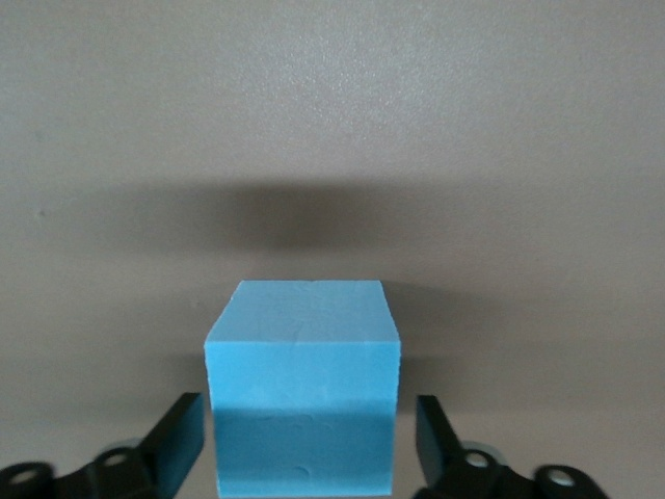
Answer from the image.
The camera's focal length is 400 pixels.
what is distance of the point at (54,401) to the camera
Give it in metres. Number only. 0.187
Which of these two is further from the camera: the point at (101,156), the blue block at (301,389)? point at (101,156)
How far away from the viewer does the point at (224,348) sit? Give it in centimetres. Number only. 12.2
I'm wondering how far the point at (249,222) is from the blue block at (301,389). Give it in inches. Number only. 2.8
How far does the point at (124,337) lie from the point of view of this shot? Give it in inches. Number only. 7.0
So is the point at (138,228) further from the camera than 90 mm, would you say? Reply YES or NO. YES
